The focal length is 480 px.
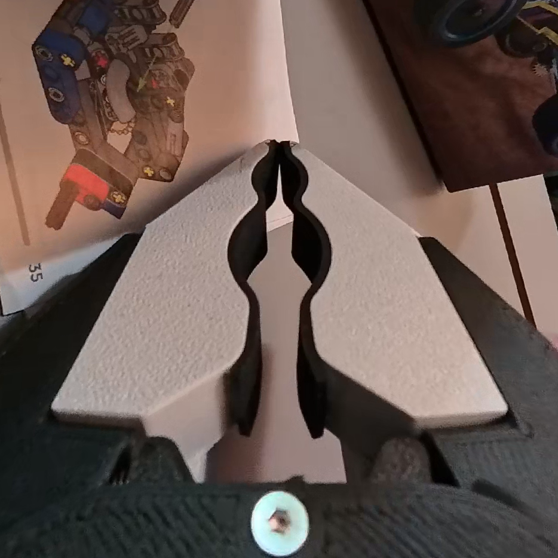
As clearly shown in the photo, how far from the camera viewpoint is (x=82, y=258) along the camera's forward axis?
0.359 feet

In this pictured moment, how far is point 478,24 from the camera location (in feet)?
0.66

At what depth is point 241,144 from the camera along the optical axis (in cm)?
14.8

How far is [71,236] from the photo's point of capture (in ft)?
0.35

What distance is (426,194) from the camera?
0.25 m

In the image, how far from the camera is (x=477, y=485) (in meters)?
0.06

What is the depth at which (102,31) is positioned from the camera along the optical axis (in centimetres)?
11.2

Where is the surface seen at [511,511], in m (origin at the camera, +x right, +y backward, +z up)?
(0.024, -0.057, -0.023)

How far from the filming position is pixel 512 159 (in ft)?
0.77

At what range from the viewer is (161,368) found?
73mm
